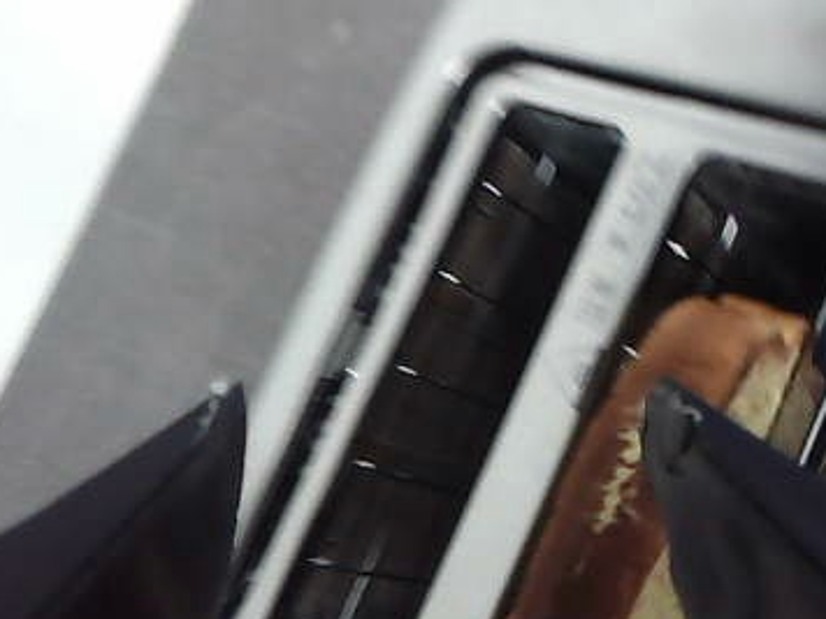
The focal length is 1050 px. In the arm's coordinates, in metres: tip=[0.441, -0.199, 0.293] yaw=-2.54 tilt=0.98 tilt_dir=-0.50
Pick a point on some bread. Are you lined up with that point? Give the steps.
Bread: at (620, 573)
Spot straight below the gripper: (626, 518)
Gap right in the image ≈ -0.003 m
Gap up in the image ≈ -0.008 m
Image right, in the arm's axes = (cos(yaw), sin(yaw)) = (cos(-2.54), sin(-2.54)) = (-0.824, -0.566)
Image up, in the arm's axes = (-sin(yaw), cos(yaw)) = (0.566, -0.824)
Move = gap right × image right + gap up × image up = -0.003 × (-0.824, -0.566) + (-0.008) × (0.566, -0.824) = (-0.002, 0.008) m
Goal = tip + move = (0.441, -0.199) + (-0.002, 0.008) = (0.439, -0.191) m
Distance to move = √((-0.002)² + 0.008²) = 0.008 m
Lined up (within 0.02 m)? 0.008 < 0.02, so yes
